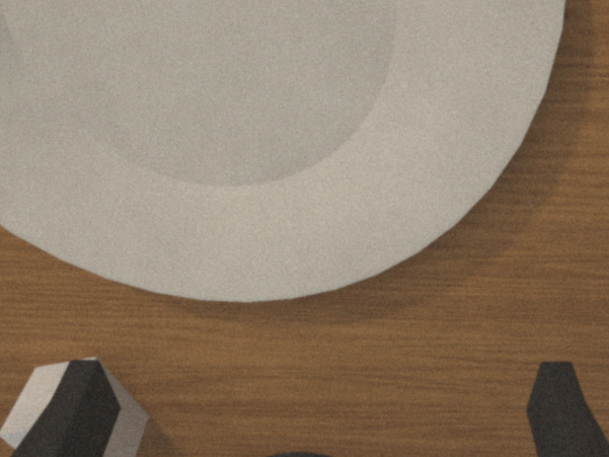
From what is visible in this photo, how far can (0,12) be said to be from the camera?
212 millimetres

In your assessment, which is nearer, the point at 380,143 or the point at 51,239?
the point at 380,143

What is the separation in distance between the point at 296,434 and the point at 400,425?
0.071m

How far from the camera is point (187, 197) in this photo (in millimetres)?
255

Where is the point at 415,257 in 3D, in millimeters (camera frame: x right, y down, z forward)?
(55, 14, 274)

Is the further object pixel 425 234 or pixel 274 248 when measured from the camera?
pixel 274 248

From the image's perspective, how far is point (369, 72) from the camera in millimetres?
212

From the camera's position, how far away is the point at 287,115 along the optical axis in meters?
0.227

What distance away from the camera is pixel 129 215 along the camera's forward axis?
0.258m

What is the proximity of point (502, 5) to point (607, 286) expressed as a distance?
16.5 centimetres

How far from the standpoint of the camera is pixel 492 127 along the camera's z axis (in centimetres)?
20.4

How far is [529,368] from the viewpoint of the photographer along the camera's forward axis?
12.56 inches

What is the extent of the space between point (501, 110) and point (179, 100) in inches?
4.87

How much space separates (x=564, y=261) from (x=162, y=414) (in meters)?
0.268

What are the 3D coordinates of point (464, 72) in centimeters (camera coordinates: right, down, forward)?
(5.7, -5.6, 19.9)

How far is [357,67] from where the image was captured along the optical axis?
21.2 cm
